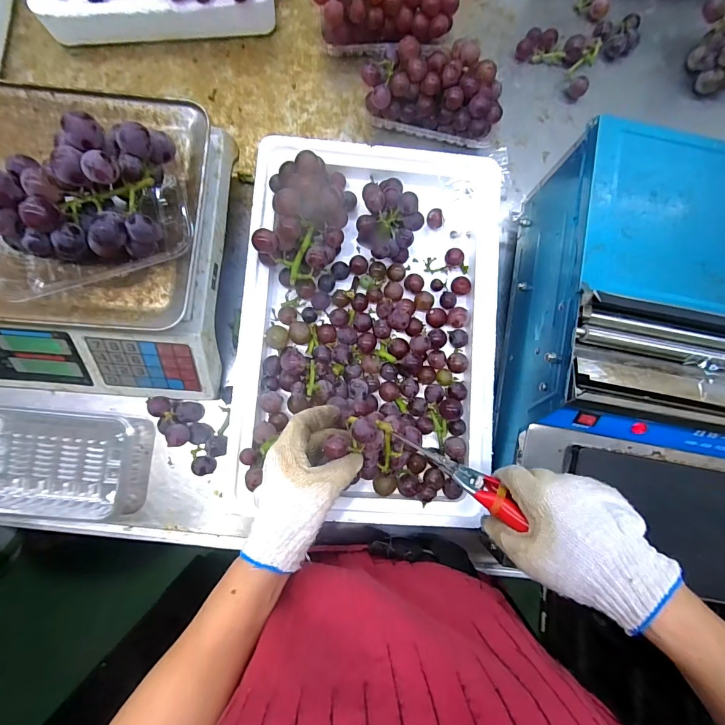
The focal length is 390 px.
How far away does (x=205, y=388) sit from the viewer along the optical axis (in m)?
0.447

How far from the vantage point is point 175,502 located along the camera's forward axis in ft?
1.535

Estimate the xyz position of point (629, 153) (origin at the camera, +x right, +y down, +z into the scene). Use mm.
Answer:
(249, -195, 361)

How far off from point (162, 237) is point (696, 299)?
506 mm

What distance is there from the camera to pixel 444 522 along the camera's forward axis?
0.435 m

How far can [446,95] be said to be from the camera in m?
0.476

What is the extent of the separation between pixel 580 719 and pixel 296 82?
69.8 cm

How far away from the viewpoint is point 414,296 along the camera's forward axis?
485mm

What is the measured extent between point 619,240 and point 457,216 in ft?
0.649

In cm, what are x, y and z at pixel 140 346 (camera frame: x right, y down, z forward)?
(-23.7, -1.7, 41.2)

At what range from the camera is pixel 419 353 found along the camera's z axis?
1.492 feet

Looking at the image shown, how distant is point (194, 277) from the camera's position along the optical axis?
0.405m

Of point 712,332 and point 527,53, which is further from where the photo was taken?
point 527,53

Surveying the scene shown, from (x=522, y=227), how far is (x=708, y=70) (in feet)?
1.244

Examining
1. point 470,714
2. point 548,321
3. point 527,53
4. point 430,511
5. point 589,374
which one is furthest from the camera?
point 527,53

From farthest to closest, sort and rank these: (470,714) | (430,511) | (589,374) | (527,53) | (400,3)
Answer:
(527,53) → (400,3) → (430,511) → (589,374) → (470,714)

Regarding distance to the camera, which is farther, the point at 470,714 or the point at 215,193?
the point at 215,193

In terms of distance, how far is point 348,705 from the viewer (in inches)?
8.18

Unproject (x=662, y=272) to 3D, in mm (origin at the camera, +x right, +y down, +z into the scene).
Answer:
(274, -83, 353)

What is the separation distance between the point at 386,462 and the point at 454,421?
0.357 feet

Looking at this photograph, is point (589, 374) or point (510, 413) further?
point (510, 413)

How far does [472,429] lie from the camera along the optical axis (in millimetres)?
459

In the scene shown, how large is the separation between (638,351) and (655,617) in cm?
21.7
